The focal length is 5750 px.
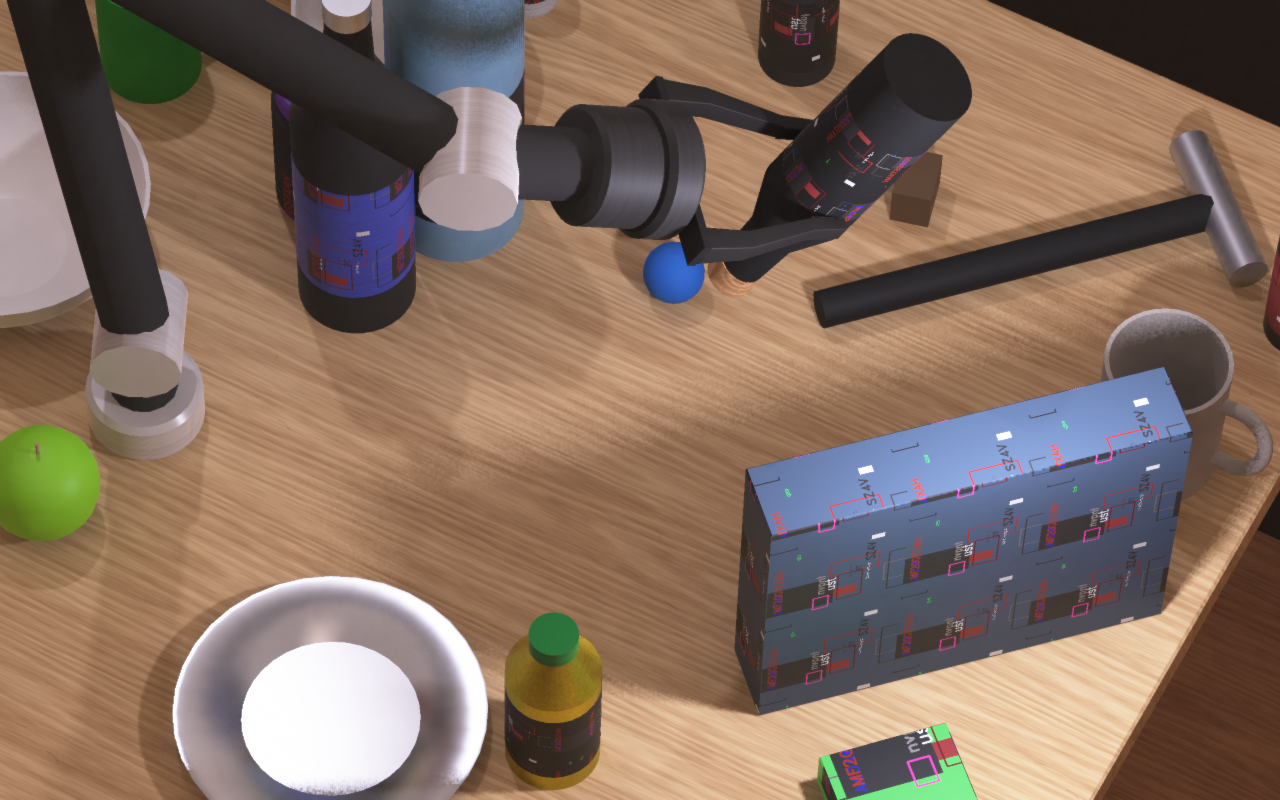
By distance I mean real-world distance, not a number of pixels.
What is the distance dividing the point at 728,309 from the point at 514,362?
0.144m

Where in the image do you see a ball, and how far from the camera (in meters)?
[672, 274], 3.667 meters

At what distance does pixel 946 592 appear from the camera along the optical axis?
347.1cm

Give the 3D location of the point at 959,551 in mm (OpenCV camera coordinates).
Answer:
(191, 91, 3436)

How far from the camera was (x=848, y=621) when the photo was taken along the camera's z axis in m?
3.464

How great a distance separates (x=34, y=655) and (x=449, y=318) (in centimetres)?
35.8

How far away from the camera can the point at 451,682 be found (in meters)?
3.522

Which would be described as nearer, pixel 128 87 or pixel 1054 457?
pixel 1054 457

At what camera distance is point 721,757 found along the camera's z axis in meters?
3.510

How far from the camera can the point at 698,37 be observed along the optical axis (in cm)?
381.8

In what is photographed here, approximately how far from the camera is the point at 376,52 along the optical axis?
12.470 feet

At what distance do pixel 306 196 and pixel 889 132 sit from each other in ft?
1.418

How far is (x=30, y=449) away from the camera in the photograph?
3545mm

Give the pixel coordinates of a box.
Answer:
[959, 539]

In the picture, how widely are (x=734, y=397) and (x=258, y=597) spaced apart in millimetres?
338

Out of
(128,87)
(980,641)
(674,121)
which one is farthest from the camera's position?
(128,87)

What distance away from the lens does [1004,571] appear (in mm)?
3471

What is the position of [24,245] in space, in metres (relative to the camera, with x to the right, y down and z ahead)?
(-0.397, -0.100, 3.708)

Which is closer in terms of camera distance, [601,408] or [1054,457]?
[1054,457]
